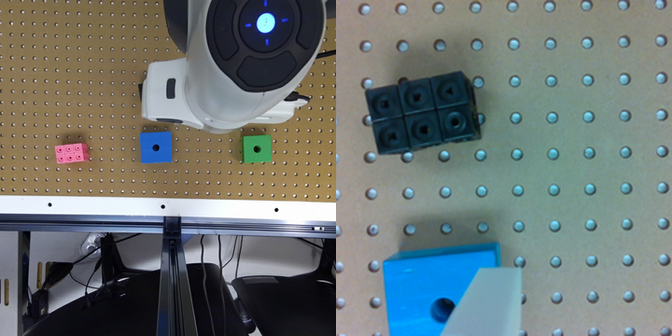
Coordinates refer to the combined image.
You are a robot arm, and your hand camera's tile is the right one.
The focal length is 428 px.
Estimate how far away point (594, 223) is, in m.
0.298
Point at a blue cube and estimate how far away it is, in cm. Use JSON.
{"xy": [423, 290], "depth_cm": 27.4}
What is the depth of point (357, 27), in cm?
29.3
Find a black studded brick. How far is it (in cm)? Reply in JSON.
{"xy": [422, 114], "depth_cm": 26.6}
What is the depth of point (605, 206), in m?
0.298
